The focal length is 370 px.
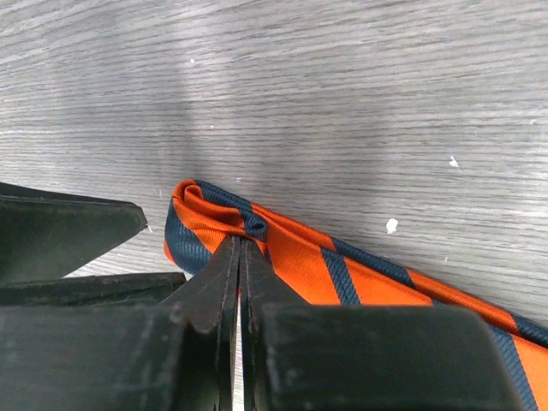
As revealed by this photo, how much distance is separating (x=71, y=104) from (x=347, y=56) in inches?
5.22

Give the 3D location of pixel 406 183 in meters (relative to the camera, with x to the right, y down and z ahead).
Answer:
(0.044, -0.007, 0.128)

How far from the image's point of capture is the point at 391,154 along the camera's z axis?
0.127m

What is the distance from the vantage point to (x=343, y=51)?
12.0 centimetres

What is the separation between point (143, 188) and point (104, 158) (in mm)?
26

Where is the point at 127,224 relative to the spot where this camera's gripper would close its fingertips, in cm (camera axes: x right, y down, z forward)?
(-4.9, -0.9, 0.6)

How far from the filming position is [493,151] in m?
0.115

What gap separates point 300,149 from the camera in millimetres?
138

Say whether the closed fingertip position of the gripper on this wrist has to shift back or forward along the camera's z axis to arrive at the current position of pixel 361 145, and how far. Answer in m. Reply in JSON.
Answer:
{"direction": "back", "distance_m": 0.020}

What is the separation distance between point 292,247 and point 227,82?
67mm

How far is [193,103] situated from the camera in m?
0.147

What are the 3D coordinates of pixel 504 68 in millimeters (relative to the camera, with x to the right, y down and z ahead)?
(64, -38, 107)

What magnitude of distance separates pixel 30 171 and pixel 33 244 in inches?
3.72

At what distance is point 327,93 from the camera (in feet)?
0.416

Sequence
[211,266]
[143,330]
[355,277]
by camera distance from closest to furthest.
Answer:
[143,330] → [211,266] → [355,277]

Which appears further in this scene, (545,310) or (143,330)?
(545,310)

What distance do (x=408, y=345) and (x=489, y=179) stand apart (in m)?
0.103

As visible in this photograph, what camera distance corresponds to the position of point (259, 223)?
0.481 ft

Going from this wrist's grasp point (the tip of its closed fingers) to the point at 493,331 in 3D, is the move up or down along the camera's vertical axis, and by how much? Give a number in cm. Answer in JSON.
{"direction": "down", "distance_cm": 2.4}

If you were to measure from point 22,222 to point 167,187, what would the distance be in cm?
6.1

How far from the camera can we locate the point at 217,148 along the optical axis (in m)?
0.151

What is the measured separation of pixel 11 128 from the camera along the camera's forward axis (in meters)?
0.197

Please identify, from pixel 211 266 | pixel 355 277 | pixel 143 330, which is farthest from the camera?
pixel 355 277

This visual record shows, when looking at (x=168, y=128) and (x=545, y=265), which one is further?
(x=168, y=128)

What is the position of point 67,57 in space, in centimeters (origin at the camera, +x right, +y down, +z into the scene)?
(-9.5, -6.8, 16.3)

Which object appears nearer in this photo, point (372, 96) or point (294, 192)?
point (372, 96)

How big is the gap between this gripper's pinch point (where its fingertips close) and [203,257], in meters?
0.016
